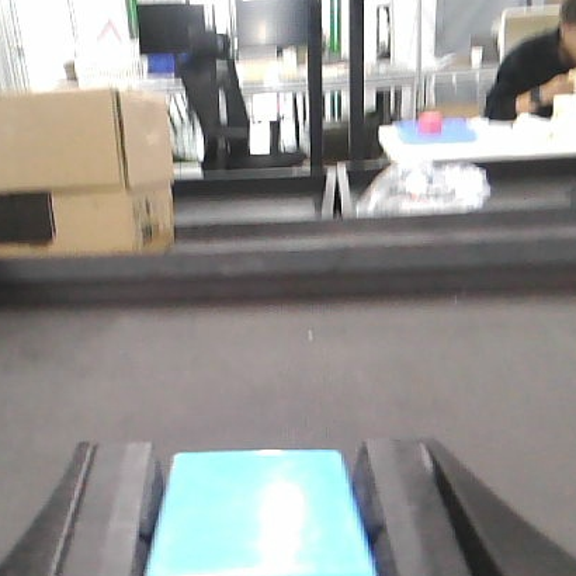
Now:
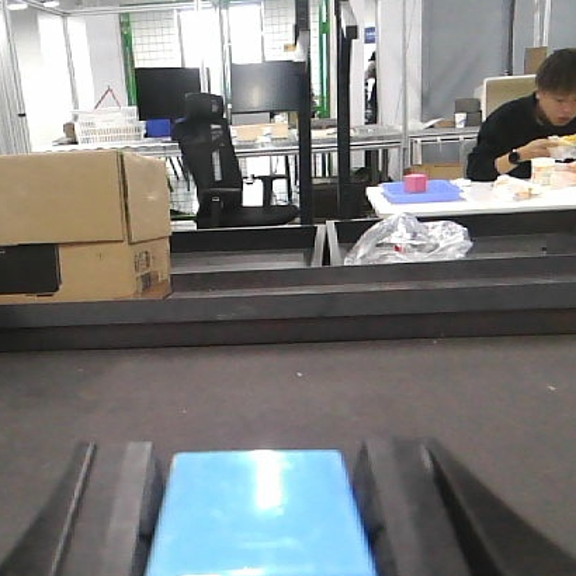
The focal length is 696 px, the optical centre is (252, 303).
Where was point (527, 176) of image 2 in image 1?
[548, 115]
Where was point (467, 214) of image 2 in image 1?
[485, 157]
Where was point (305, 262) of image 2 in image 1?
[315, 208]
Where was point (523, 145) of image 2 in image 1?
[544, 83]
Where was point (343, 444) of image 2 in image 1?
[358, 415]
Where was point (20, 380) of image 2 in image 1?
[13, 338]
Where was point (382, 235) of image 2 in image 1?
[397, 183]
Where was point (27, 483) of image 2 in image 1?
[18, 456]
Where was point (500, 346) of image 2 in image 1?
[526, 304]
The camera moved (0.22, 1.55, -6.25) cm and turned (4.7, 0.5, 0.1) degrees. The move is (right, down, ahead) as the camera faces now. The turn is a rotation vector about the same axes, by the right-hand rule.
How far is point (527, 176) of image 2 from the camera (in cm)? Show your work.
In image 1: (548, 115)
Lens distortion: small
Corrected for the turn = (548, 115) rotated by (-4.7, -0.5, -0.1) degrees = (535, 175)
Parallax in x = 535 − 527 = 8 px, too small to triangulate
Depth by eye ≈ 224.8 cm
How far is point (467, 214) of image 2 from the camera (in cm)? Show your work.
In image 1: (485, 157)
Lens distortion: small
Corrected for the turn = (485, 157) rotated by (-4.7, -0.5, -0.1) degrees = (475, 216)
Parallax in x = 475 − 467 = 8 px, too small to triangulate
Depth by eye ≈ 184.6 cm
